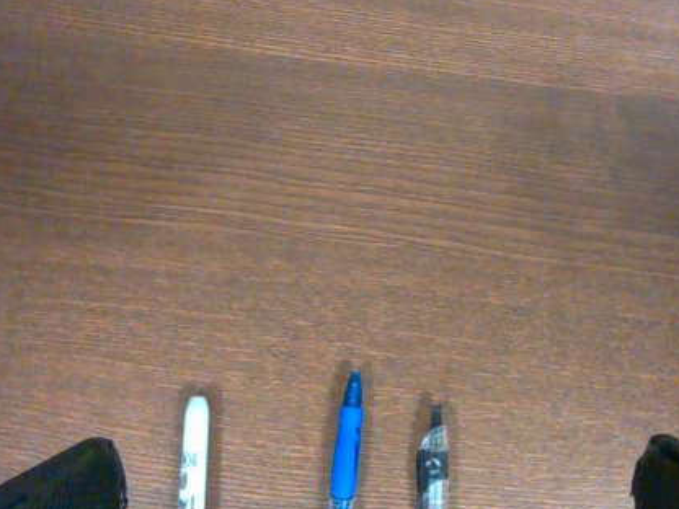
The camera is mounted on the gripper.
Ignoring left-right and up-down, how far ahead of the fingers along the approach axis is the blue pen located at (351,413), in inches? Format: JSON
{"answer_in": 4.8}

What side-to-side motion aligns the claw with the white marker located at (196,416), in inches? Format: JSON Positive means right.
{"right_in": -3.5}

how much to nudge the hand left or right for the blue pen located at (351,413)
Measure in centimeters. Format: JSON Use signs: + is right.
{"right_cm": -1.6}

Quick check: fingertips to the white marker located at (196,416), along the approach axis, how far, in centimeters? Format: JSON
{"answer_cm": 12.1}

